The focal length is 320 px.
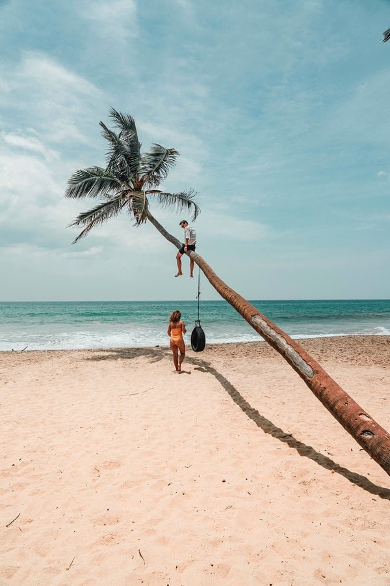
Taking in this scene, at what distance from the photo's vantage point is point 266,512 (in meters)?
3.46

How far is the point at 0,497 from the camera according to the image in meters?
3.82

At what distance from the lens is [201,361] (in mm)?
12312

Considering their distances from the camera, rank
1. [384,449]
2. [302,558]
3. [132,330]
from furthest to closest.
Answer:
[132,330] > [384,449] > [302,558]

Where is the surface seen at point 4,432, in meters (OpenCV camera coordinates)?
(-3.33, 2.44, 5.64)

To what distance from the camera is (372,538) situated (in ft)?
9.94

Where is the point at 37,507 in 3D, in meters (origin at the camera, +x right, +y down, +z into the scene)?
(-1.77, 2.41, 3.62)

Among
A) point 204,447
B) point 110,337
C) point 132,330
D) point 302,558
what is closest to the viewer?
point 302,558

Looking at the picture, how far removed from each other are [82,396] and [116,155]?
8.71m

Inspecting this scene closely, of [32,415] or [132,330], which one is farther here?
[132,330]

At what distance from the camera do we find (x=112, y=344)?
1955 centimetres

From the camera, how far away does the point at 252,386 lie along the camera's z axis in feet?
29.0

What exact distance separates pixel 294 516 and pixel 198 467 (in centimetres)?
145

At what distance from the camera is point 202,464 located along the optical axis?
14.9 feet

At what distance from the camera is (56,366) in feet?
38.2

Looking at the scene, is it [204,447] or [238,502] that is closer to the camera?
[238,502]

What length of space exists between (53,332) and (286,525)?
24889 mm

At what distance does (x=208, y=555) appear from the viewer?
2.89 m

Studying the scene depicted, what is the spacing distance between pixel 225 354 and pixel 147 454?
9.60 m

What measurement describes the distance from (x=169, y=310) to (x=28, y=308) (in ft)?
101

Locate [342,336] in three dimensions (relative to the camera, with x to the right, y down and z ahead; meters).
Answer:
(9.15, 2.72, 19.94)

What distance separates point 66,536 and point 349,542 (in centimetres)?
270

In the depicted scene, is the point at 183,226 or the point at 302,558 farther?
the point at 183,226
